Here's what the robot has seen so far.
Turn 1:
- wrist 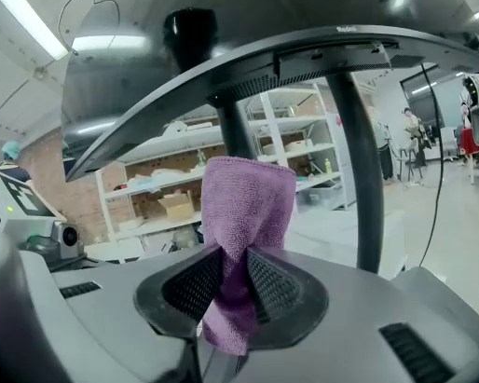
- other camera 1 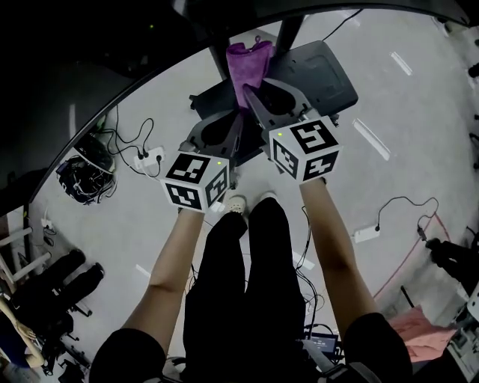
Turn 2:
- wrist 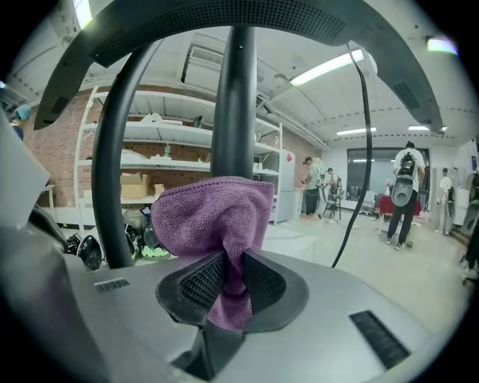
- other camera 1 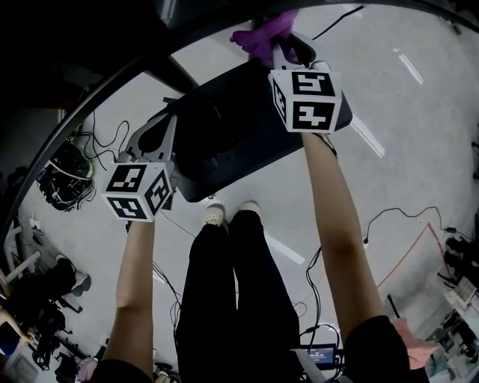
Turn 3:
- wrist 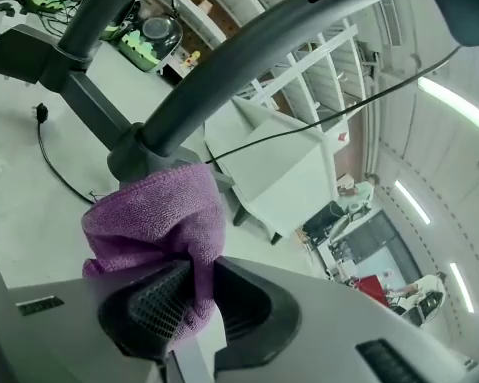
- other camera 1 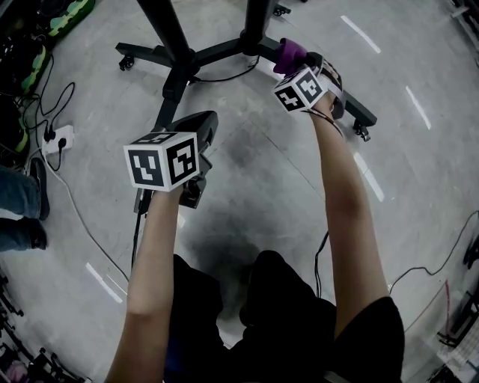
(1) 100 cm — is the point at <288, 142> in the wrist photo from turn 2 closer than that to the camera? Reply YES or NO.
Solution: NO
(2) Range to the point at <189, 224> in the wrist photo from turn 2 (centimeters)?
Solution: 9.8
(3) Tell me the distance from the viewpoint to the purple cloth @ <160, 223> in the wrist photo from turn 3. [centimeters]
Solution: 8.8
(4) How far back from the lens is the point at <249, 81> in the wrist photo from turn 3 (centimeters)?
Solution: 13.0
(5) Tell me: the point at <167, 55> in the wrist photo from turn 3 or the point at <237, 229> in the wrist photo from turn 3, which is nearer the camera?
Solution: point at <237, 229> in the wrist photo from turn 3
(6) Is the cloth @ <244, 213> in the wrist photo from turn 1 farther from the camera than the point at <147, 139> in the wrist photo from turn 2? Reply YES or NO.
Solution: NO
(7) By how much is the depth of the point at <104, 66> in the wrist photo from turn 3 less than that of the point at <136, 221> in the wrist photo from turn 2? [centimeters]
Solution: 67.5
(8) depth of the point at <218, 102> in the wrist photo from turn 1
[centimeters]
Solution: 16.7
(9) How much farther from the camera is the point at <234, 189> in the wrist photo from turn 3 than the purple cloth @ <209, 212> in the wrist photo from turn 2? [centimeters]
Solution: 46.9
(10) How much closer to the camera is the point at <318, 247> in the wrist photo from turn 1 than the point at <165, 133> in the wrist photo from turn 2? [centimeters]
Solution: 25.3
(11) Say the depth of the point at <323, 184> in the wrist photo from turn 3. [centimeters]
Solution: 64.4
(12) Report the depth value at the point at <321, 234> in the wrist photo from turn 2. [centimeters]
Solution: 171.0
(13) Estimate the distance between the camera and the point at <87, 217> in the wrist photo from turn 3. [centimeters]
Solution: 7.9
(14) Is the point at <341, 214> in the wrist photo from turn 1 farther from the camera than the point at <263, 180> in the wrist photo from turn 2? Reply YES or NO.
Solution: NO
